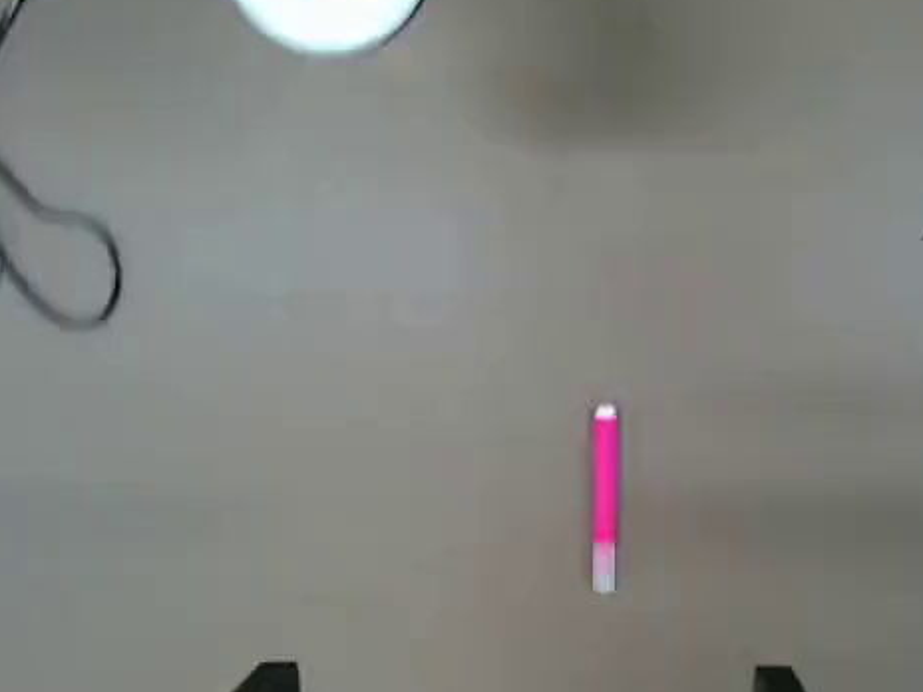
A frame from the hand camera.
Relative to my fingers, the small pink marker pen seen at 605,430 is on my right.
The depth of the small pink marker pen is 54 cm.
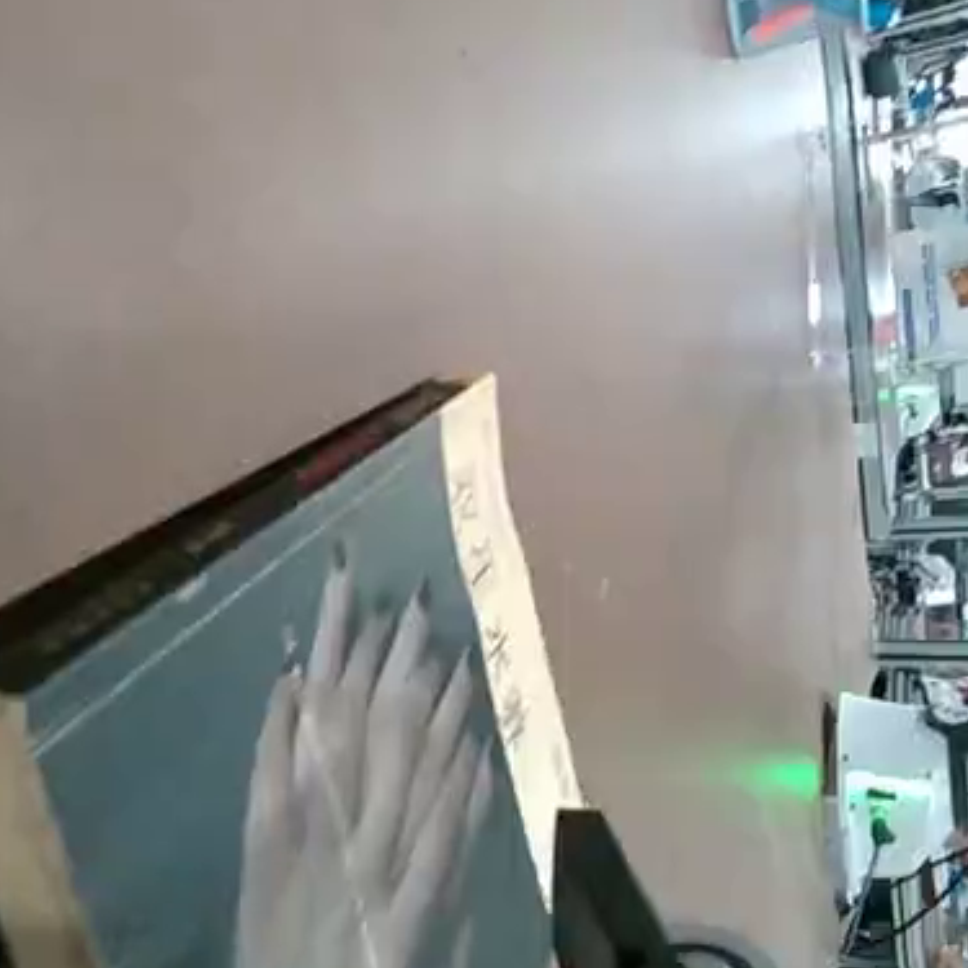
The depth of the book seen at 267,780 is 17 cm.
